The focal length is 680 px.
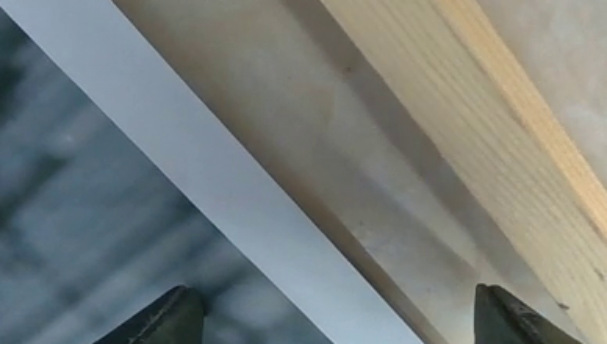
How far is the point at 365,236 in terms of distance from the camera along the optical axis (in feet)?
0.484

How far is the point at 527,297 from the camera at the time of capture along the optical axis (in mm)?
151

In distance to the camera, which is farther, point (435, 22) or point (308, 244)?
point (308, 244)

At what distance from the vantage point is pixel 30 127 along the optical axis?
141mm

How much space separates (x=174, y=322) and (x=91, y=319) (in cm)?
4.5

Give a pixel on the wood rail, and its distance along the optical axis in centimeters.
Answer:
(476,99), 12.9 centimeters

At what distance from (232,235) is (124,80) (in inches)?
1.53

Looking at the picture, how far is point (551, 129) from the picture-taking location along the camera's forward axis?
133 millimetres

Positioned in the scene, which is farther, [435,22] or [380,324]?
[380,324]

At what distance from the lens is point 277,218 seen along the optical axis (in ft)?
0.477

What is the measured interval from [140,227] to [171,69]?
0.035m

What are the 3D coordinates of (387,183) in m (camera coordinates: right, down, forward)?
(0.018, 0.003, 0.142)

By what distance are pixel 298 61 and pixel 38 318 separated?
0.086 m

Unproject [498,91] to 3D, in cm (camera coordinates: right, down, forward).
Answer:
(3.7, -1.5, 12.8)

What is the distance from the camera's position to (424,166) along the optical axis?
0.458 ft

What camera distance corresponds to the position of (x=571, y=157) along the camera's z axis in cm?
13.5

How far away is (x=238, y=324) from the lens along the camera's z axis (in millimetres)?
156

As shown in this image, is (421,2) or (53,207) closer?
(421,2)
